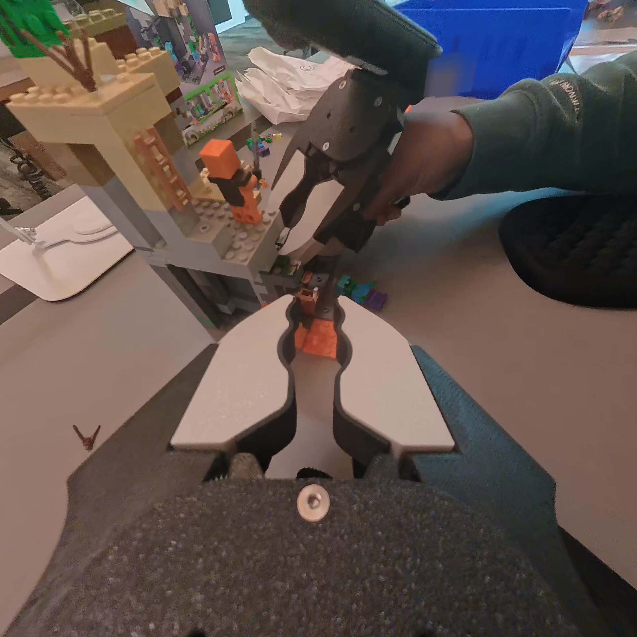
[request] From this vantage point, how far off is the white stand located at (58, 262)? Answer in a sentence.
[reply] The white stand located at (58, 262) appears at a camera distance of 12.1 in.
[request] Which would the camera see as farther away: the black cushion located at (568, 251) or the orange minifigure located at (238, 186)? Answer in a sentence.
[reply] For the black cushion located at (568, 251) versus the orange minifigure located at (238, 186), the deeper object is the black cushion.
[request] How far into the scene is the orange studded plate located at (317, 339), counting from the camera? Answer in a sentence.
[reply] From the viewpoint of this photo, the orange studded plate located at (317, 339) is 8.6 in away.
